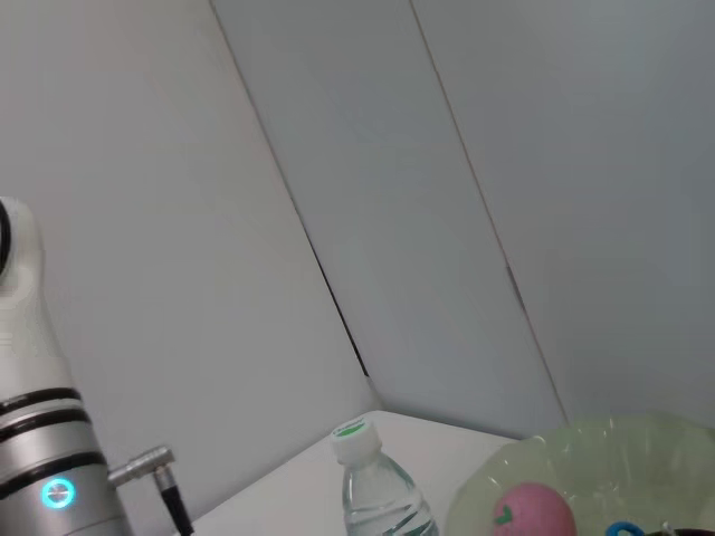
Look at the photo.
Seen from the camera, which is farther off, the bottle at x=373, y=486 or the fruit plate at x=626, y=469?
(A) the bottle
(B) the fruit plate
B
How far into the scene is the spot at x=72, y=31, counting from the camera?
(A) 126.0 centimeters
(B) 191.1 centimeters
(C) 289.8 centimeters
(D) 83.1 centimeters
D
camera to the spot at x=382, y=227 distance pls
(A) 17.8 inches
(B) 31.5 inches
B
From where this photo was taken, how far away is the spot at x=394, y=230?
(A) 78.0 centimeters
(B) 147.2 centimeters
A
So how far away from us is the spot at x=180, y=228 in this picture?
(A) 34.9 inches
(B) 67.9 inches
A
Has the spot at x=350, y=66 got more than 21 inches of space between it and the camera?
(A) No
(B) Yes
B
